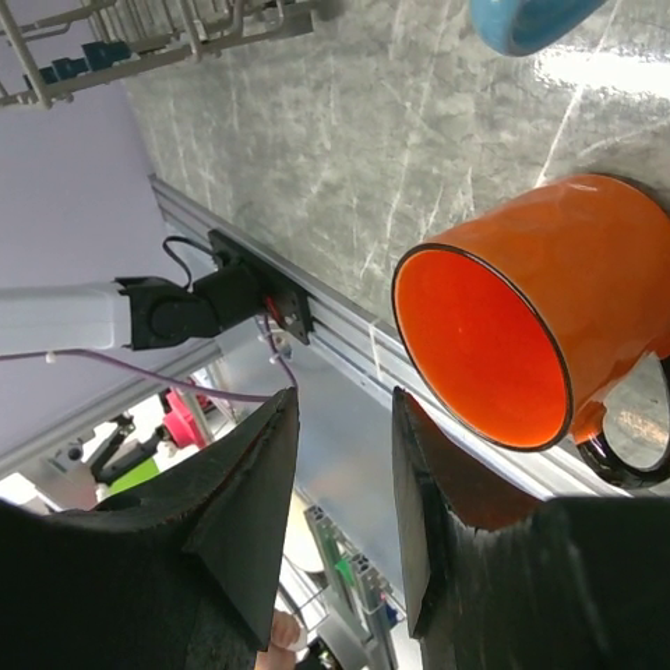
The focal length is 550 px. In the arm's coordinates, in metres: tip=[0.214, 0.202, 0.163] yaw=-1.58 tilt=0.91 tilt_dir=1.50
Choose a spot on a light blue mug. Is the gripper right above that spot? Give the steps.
Light blue mug: at (514, 27)
Spot straight below the gripper: (613, 232)
Offset right in the image ≈ -0.018 m
Offset up in the image ≈ 0.076 m
Image right, in the arm's axes = (cos(yaw), sin(yaw)) = (cos(-1.58), sin(-1.58)) = (-0.009, -1.000)
Image up, in the arm's axes = (-sin(yaw), cos(yaw)) = (1.000, -0.009)
Move = offset right * image right + offset up * image up = -0.018 * (-0.009, -1.000) + 0.076 * (1.000, -0.009) = (0.076, 0.017) m
New position = tip + move = (0.214, 0.202) + (0.076, 0.017) = (0.290, 0.219) m
Distance to move = sqrt(0.076^2 + 0.017^2) = 0.078 m
Lined up (within 0.02 m)? 0.078 >= 0.02, so no
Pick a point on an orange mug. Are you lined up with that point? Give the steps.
Orange mug: at (536, 359)
Spot straight below the gripper: (613, 232)
Offset right in the image ≈ -0.006 m
Offset up in the image ≈ -0.069 m
Image right, in the arm's axes = (cos(yaw), sin(yaw)) = (cos(-1.58), sin(-1.58)) = (-0.009, -1.000)
Image up, in the arm's axes = (-sin(yaw), cos(yaw)) = (1.000, -0.009)
Move = offset right * image right + offset up * image up = -0.006 * (-0.009, -1.000) + (-0.069) * (1.000, -0.009) = (-0.069, 0.007) m
New position = tip + move = (0.214, 0.202) + (-0.069, 0.007) = (0.145, 0.209) m
Distance to move = sqrt((-0.069)^2 + 0.007^2) = 0.069 m
Lined up (within 0.02 m)? 0.069 >= 0.02, so no
